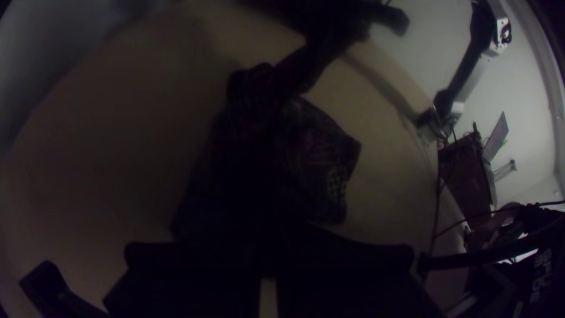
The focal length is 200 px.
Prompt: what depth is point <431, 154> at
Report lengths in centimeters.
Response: 41.3

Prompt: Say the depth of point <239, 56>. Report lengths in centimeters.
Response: 30.8

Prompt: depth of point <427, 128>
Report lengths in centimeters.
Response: 39.5

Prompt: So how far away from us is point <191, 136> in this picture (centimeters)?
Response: 23.4

